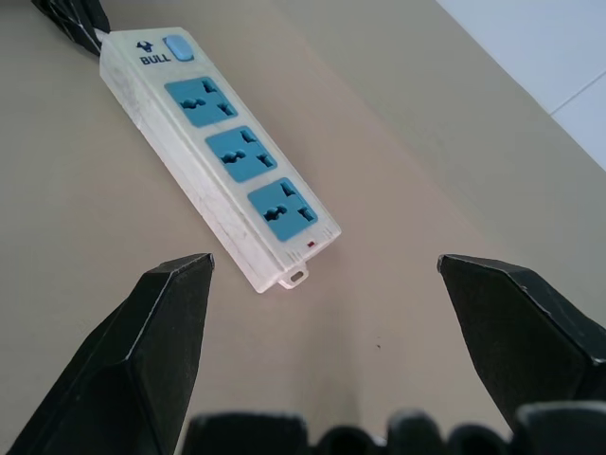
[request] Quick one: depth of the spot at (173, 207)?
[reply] 22.1 cm
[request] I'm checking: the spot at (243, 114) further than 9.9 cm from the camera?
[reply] yes
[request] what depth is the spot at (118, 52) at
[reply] 21.3 cm
